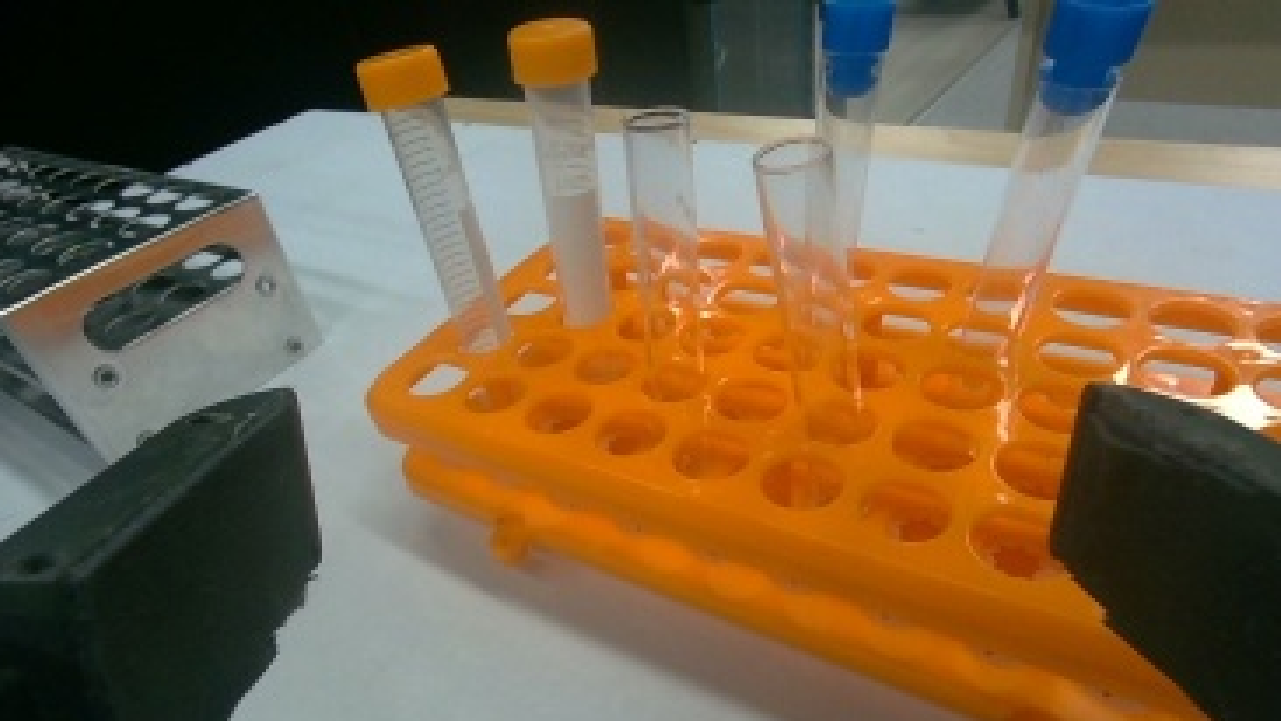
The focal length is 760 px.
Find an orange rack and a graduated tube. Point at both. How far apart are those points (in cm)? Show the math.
Orange rack: pixel (883, 568), depth ~ 14.8 cm
Graduated tube: pixel (400, 78), depth ~ 18.7 cm
Difference across the image ~ 15.5 cm
Depth difference = 18.7 - 14.8 = 3.9 cm
Straight-line distance = sqrt(difference across the image**2 + depth difference**2) = sqrt(15.5**2 + 3.9**2) = 16.0 cm
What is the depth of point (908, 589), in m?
0.14
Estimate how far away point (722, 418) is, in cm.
18.7
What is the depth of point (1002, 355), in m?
0.19
